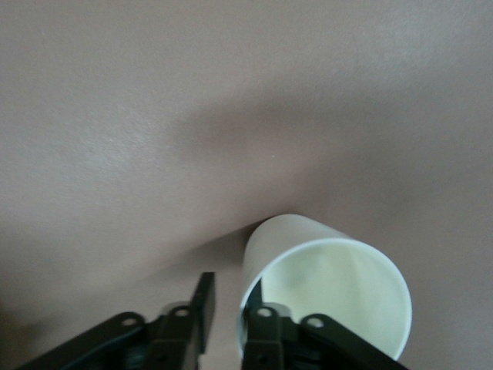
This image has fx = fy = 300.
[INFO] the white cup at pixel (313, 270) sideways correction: Right: 56 mm
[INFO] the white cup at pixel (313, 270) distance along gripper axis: 44 mm
